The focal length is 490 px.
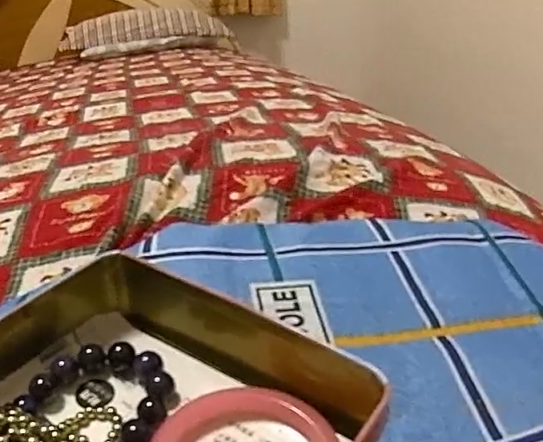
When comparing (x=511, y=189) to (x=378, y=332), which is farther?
(x=511, y=189)

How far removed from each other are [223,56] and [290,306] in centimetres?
140.4

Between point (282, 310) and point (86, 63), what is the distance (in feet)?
5.466

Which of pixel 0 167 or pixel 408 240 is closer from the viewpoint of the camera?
pixel 408 240

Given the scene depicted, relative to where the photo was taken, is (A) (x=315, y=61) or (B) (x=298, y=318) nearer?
(B) (x=298, y=318)

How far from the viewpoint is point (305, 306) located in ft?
0.875

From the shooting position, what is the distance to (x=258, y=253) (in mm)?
310

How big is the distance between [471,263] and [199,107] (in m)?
0.597

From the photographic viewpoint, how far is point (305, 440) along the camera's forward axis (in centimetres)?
18.6

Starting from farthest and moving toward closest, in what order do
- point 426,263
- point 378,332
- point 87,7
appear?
point 87,7, point 426,263, point 378,332

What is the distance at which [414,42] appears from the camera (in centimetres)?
192.0

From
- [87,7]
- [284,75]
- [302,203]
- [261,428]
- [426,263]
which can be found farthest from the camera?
[87,7]

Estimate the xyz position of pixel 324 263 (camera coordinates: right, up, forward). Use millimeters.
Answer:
(33, -26, 301)

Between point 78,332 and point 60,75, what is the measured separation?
1451 millimetres

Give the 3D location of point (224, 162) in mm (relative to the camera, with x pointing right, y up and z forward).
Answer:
(-45, 59, 484)

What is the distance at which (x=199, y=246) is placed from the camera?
31.1 centimetres

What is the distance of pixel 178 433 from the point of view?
0.182 m

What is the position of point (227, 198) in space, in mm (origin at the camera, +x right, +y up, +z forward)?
(-36, 19, 418)

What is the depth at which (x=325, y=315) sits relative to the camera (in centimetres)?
26.1

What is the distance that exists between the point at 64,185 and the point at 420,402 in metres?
0.386

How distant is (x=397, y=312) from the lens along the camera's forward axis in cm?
26.5

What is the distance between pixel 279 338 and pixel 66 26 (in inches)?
83.05

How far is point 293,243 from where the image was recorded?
32.1cm
